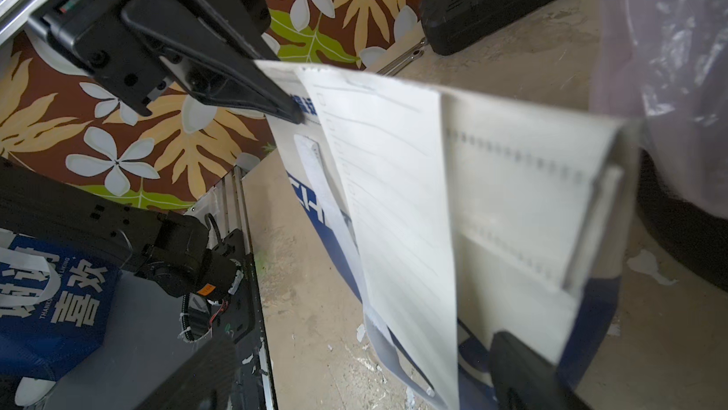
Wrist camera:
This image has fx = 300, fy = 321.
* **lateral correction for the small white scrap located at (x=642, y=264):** right
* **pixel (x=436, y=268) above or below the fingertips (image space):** above
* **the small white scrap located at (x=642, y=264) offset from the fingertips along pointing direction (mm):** 132
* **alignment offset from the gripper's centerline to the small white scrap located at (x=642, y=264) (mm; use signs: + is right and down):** (235, 82)
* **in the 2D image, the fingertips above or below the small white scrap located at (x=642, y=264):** below
